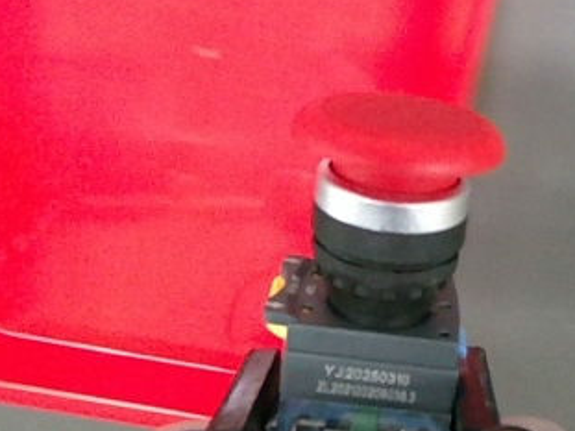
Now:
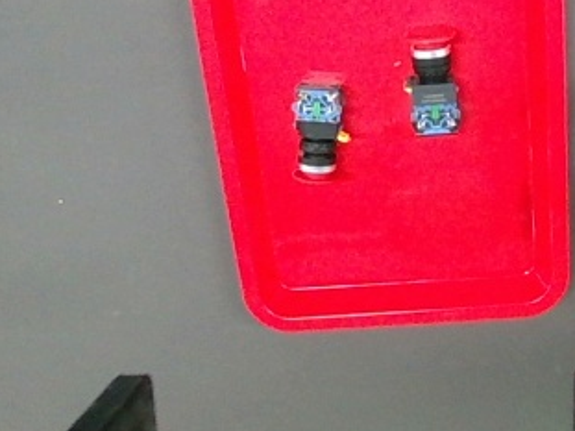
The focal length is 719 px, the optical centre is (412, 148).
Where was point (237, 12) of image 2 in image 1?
out of view
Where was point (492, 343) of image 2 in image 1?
out of view
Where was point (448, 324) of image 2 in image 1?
hidden
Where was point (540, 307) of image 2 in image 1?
out of view
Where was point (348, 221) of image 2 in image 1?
[99, 262]
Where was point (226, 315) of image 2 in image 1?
out of view
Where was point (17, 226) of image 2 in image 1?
out of view
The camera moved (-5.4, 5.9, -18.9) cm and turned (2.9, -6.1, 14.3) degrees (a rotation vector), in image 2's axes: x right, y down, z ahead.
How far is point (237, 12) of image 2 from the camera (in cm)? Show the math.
Match in image 1: out of view, so can't triangulate
Estimated depth ≈ 54.1 cm
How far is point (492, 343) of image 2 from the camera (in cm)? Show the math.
Match in image 1: out of view, so can't triangulate
Estimated depth ≈ 62.4 cm
